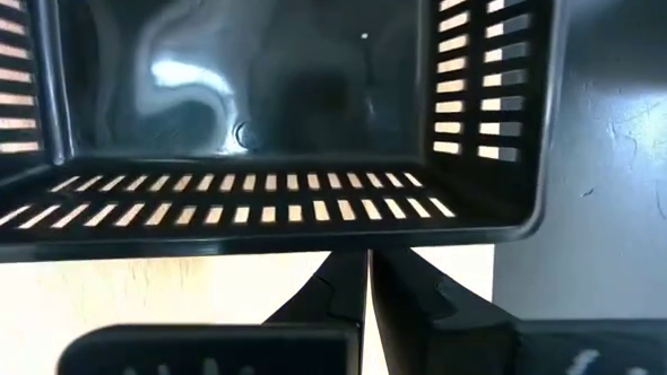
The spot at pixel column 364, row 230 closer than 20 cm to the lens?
yep
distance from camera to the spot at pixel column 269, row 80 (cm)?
14.8 cm
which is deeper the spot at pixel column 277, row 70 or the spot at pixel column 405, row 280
the spot at pixel column 277, row 70
